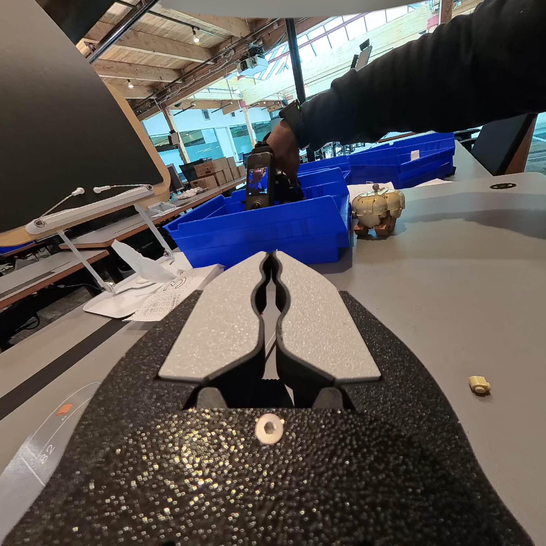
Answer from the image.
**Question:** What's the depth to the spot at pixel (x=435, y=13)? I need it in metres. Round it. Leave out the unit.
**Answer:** 4.04

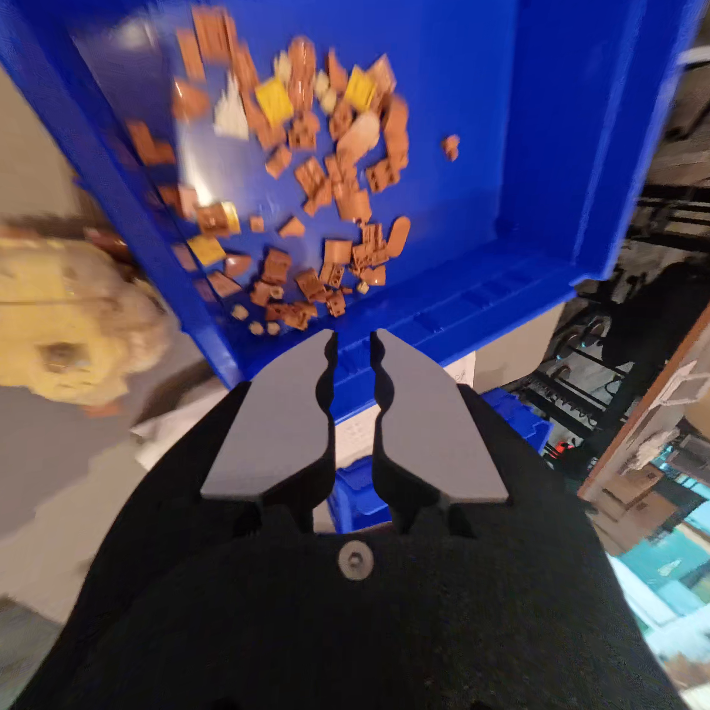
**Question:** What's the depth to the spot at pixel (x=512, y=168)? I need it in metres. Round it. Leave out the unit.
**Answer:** 0.25

